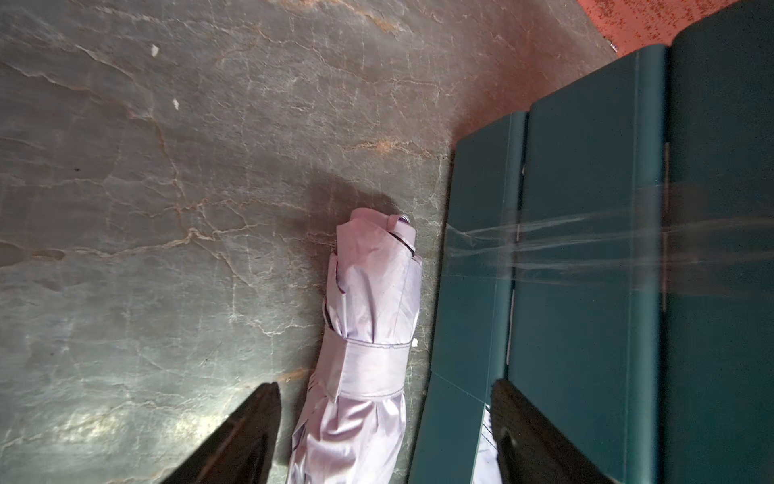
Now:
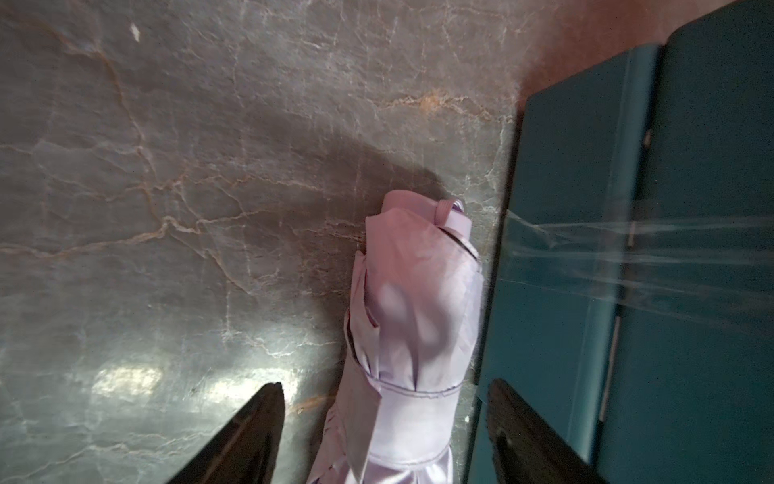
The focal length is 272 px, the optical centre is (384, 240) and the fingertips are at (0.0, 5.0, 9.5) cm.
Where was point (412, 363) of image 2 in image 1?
[370, 323]
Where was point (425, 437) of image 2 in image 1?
[381, 377]
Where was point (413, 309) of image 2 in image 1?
[369, 284]
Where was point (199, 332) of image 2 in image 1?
[212, 314]
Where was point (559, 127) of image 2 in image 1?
[476, 163]
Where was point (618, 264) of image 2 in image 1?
[511, 253]
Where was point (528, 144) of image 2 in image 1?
[458, 175]
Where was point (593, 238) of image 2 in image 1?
[496, 237]
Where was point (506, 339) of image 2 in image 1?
[448, 320]
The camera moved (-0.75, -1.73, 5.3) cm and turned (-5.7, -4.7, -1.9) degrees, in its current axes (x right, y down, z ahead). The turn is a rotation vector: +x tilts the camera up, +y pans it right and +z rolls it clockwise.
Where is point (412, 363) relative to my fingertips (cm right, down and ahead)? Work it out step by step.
Same point in image 1: (370, 323)
Lens distortion: small
With the camera's turn undone = (370, 323) rotated by (5.7, 4.7, 1.9) degrees = (390, 294)
Parallax in y = 294 − 363 = -69 px
Pixels from centre = 294 − 240 = 54 px
Depth = (focal length × move down − pixels from centre × move ahead) / parallax = (272 × (-1.73) − 54 × 5.3) / (-69) = (-470.56 − 286.2) / (-69) = -756.76 / (-69) = 11.0 cm
Right of the camera ≈ 1.1 cm
Down from the camera ≈ 4.7 cm
Offset = (right, down, depth) − fingertips = (1.1, 4.7, 11.0) − (0.0, 5.0, 9.5) = (1.1, -0.3, 1.5) cm
If I closed now, would that point be between the fingertips? maybe
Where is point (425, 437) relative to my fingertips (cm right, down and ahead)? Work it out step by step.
Same point in image 1: (381, 377)
Lens distortion: small
With the camera's turn undone = (381, 377) rotated by (5.7, 4.7, 1.9) degrees = (399, 345)
Parallax in y = 345 − 437 = -92 px
Pixels from centre = 345 − 240 = 105 px
Depth = (focal length × move down − pixels from centre × move ahead) / parallax = (272 × (-1.73) − 105 × 5.3) / (-92) = (-470.56 − 556.5) / (-92) = -1027.06 / (-92) = 11.2 cm
Right of the camera ≈ 1.7 cm
Down from the camera ≈ 7.6 cm
Offset = (right, down, depth) − fingertips = (1.7, 7.6, 11.2) − (0.0, 5.0, 9.5) = (1.7, 2.6, 1.7) cm
If I closed now, would that point be between the fingertips? no
